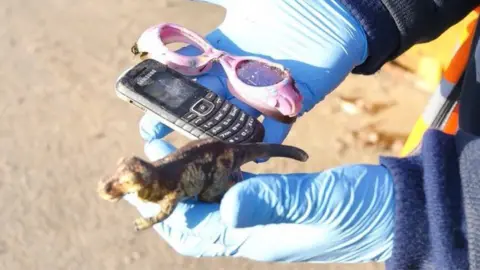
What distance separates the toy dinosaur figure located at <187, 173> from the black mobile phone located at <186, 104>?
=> 8.8cm.
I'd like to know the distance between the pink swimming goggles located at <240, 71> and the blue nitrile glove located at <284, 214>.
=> 14.0cm.
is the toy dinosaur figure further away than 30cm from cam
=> Yes.
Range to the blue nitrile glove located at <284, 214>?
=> 69.9cm.
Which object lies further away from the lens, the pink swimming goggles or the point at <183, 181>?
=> The pink swimming goggles.
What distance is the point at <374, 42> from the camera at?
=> 83.6cm.
